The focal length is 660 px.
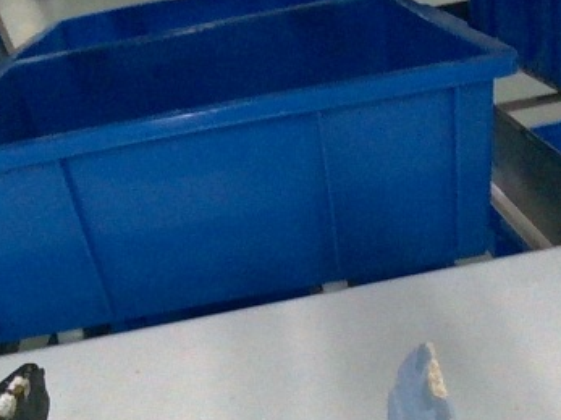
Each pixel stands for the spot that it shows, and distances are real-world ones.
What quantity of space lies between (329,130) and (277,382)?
0.592 feet

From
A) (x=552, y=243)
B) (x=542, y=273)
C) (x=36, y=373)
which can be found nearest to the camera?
(x=36, y=373)

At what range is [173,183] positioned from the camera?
478 millimetres

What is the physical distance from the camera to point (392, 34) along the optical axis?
2.391 feet

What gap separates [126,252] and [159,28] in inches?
25.65

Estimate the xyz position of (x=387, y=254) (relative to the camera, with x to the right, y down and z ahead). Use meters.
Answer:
(0.086, 0.036, 0.527)

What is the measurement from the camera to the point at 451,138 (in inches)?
19.06

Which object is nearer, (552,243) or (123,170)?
(123,170)

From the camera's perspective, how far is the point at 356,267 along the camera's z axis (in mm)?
528

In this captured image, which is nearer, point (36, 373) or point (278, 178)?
point (36, 373)

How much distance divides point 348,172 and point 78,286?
0.755 ft

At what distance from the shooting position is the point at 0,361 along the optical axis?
0.446 metres

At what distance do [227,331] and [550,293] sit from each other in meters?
0.215

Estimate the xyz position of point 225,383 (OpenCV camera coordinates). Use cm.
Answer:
(-3.5, 11.2, 41.3)

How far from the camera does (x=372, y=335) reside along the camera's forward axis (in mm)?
425

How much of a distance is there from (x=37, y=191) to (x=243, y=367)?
0.198m

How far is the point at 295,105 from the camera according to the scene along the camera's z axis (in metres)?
0.449

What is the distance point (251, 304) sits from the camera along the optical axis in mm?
541

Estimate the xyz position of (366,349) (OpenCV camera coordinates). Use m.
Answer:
(0.055, 0.090, 0.418)

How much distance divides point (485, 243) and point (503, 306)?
118 millimetres

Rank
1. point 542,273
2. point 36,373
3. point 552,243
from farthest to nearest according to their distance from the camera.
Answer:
1. point 552,243
2. point 542,273
3. point 36,373

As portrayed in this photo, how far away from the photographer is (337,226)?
508 mm

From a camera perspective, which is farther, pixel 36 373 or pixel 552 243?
pixel 552 243
